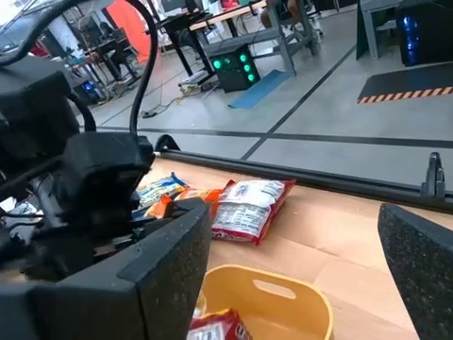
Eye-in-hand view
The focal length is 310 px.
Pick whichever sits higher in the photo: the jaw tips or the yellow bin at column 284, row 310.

The jaw tips.

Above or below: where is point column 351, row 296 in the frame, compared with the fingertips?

Below.

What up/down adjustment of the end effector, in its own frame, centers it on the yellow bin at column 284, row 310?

6.3 inches down.

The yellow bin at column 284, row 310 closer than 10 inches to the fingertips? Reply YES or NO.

YES.

